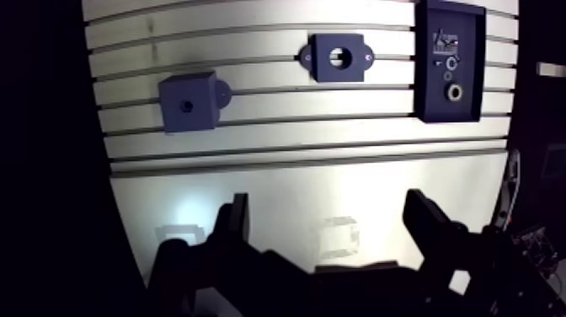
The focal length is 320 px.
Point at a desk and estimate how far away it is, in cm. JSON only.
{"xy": [295, 169], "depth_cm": 54.4}
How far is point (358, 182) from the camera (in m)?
0.56
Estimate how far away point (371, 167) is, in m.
0.55
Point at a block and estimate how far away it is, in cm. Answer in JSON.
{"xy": [199, 92], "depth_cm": 43.0}
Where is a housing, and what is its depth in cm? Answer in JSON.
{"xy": [320, 67], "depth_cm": 46.5}
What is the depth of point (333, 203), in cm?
57.3
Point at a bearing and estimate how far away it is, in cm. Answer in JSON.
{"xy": [456, 91], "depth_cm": 49.7}
